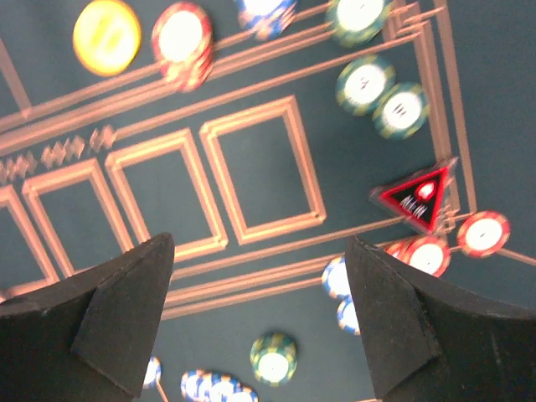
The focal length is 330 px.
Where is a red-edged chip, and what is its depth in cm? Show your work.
Pixel: (482, 234)
Edge pixels: (460, 245), (508, 221)
Size in the image = √((508 − 460)² + (245 − 221)²) = 54 px
Actual size ≈ 4.3 cm
Depth = focal length × actual size / size in the image = 330 × 4.3 / 54 = 26.3 cm
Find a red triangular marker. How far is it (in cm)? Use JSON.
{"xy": [415, 198], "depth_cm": 26.8}
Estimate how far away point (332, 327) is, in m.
0.32
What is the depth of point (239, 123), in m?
0.27
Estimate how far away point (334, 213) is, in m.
0.29
